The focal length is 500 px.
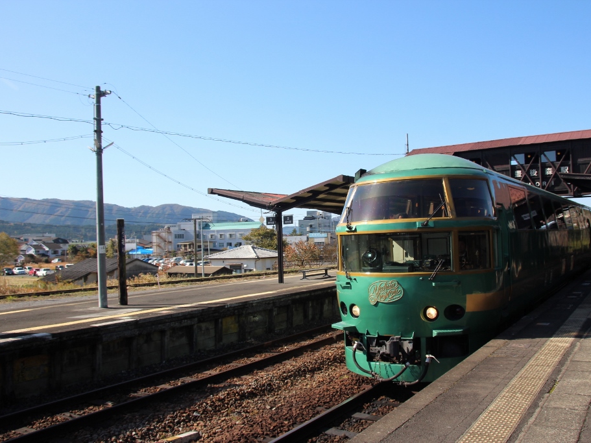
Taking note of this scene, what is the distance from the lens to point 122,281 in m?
13.7

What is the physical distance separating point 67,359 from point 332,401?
4662 mm

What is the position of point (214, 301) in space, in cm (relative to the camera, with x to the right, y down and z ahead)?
(-220, 218, 1349)

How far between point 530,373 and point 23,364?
24.6ft

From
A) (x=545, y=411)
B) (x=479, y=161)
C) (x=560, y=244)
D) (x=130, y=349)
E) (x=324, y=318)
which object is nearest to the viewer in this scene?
(x=545, y=411)

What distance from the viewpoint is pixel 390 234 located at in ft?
23.6

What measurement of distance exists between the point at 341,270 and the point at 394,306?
1.20 meters

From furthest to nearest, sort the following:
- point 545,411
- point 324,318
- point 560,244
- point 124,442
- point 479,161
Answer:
1. point 479,161
2. point 324,318
3. point 560,244
4. point 124,442
5. point 545,411

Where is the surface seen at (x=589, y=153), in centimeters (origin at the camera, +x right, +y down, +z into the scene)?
(1553, -360, 2588)

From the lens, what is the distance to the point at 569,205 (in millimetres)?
14454

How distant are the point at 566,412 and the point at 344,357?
637 centimetres

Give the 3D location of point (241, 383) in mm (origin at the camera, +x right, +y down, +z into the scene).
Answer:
(-919, 2764, 8497)

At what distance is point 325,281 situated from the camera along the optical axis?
761 inches

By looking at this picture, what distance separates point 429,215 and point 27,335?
6937 mm

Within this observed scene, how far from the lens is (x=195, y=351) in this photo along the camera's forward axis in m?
11.1

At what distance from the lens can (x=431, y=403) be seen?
4732 mm

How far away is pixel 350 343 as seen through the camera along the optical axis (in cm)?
779

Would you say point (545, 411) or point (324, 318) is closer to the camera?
point (545, 411)

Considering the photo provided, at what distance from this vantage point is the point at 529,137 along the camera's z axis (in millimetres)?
27968

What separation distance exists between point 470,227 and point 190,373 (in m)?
5.70

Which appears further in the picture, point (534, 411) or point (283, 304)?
point (283, 304)

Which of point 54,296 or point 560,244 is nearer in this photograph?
point 560,244

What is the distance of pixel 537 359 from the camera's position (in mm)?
5895
